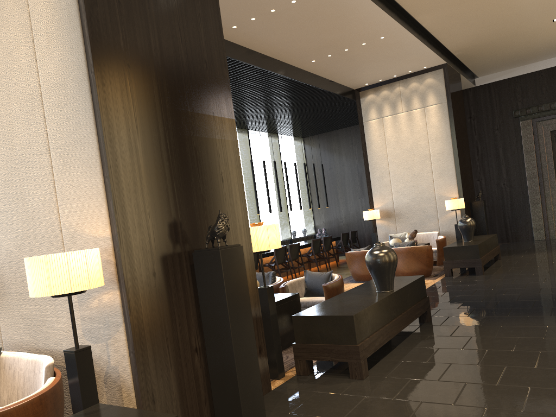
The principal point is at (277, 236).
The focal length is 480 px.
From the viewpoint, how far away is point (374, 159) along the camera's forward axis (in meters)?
11.2

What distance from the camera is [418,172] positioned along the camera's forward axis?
420 inches

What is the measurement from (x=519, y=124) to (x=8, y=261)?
1224 cm

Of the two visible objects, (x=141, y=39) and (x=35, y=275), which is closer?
(x=35, y=275)

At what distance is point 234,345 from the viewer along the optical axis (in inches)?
120

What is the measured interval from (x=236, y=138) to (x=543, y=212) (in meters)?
10.8

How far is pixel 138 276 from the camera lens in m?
2.84

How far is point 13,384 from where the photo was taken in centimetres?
317

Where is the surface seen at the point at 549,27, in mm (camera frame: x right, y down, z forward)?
(5299, -4086, 9372)

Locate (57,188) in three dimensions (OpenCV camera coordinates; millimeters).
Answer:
(-1407, -308, 3063)

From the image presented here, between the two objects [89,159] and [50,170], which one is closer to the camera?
[89,159]

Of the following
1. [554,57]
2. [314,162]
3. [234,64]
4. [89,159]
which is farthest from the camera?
[314,162]

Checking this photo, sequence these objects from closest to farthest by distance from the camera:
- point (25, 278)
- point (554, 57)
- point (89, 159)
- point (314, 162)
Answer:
1. point (89, 159)
2. point (25, 278)
3. point (554, 57)
4. point (314, 162)

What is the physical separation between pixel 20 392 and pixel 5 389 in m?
0.19

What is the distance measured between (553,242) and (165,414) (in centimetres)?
1147

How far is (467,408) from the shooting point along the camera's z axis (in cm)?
304

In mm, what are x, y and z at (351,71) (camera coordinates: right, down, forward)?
(1501, -3377, 9804)

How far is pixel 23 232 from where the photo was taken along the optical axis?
10.9 ft

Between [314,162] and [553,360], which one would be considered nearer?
[553,360]

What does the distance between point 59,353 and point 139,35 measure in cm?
215

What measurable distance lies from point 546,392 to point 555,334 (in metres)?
1.41

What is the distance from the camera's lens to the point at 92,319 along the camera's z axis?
9.83 feet

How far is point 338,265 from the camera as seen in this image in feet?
41.7
